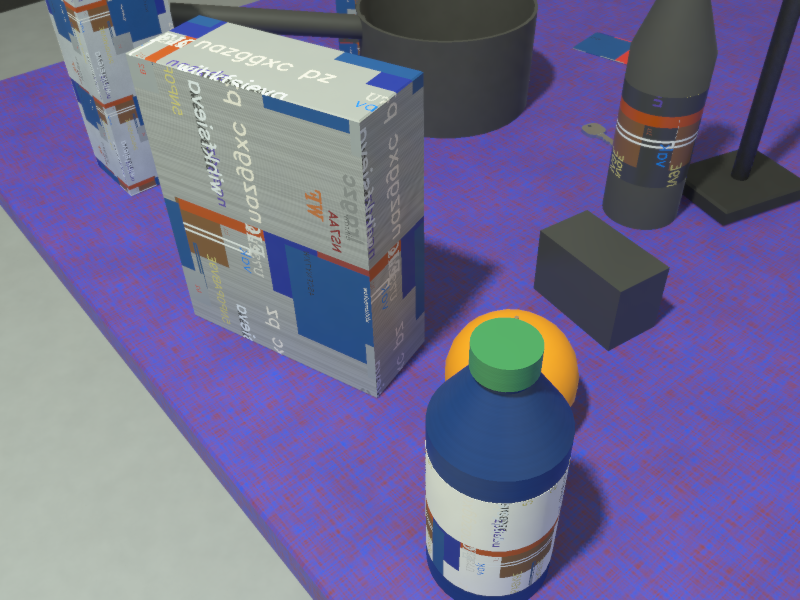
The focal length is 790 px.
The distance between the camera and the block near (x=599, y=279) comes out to 51.2 cm.
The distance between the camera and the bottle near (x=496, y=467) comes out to 32.6 cm.
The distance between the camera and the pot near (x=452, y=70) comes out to 69.8 cm.
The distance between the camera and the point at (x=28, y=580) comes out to 128.2 cm.
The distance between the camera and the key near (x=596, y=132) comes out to 74.0 cm.
